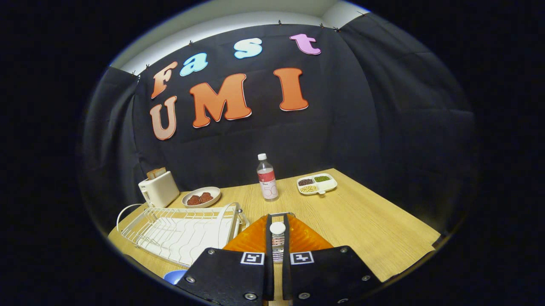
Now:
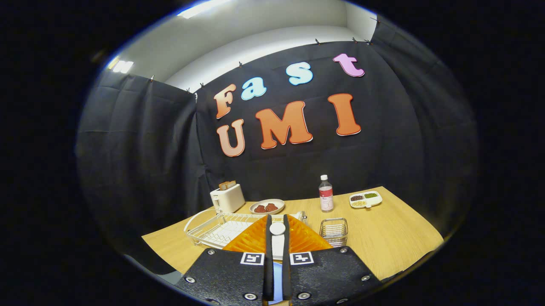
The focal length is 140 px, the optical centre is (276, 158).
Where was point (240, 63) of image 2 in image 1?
[190, 42]
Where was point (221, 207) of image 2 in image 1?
[151, 201]
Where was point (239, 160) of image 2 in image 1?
[171, 144]
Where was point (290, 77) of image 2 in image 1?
[236, 51]
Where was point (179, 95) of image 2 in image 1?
[124, 79]
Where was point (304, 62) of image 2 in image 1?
[256, 38]
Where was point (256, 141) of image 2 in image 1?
[188, 119]
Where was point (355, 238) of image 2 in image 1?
hidden
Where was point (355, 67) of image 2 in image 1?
[312, 46]
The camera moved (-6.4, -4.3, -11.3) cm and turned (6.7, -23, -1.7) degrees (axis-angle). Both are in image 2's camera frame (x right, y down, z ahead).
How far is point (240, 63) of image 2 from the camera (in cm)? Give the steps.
In image 1: (190, 42)
Lens distortion: too large to triangulate
Depth by eye ≈ 97.4 cm
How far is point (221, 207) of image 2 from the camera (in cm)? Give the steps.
In image 1: (151, 201)
Lens distortion: too large to triangulate
Depth by eye ≈ 65.9 cm
